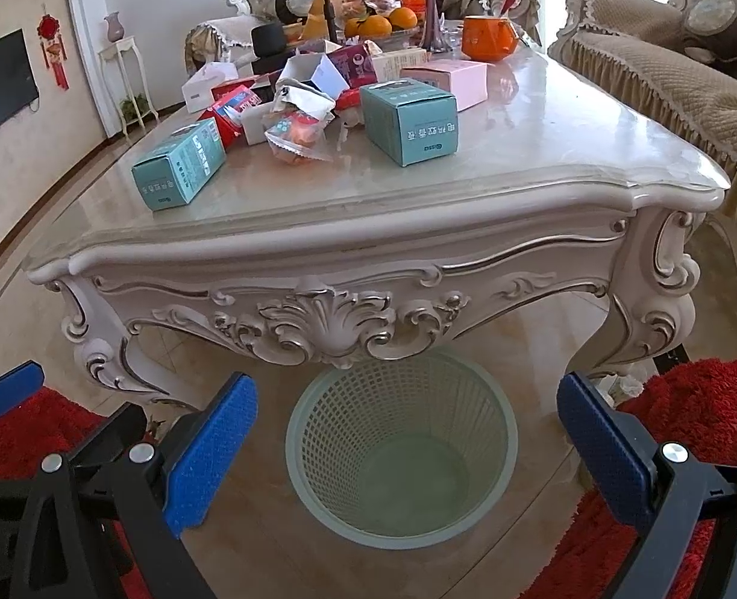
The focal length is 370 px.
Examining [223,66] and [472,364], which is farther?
[223,66]

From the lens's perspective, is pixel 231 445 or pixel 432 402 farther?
pixel 432 402

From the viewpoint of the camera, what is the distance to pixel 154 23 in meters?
2.172

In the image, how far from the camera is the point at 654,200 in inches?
8.44

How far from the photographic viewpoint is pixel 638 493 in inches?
2.35

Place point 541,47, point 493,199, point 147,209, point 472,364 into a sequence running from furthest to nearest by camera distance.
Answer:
1. point 541,47
2. point 472,364
3. point 147,209
4. point 493,199

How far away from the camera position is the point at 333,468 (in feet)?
1.496

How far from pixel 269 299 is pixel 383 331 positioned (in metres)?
0.111

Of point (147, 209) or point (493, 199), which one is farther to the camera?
point (147, 209)

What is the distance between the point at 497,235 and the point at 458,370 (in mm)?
202

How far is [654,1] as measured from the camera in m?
0.794

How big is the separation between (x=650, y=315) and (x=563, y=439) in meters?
0.316

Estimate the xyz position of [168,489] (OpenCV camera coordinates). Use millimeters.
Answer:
(-48, 45, 69)

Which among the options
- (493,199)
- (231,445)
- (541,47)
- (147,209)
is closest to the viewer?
(231,445)

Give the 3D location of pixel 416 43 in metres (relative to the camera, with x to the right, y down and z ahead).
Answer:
(0.099, -0.601, 0.711)

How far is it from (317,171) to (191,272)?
0.483 feet

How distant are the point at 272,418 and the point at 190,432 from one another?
618mm

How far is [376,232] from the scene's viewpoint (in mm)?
236

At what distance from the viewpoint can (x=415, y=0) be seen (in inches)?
26.55

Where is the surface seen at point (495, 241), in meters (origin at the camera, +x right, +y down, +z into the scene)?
(0.102, -0.046, 0.283)

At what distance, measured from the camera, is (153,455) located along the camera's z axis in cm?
7.5

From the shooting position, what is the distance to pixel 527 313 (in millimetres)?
717
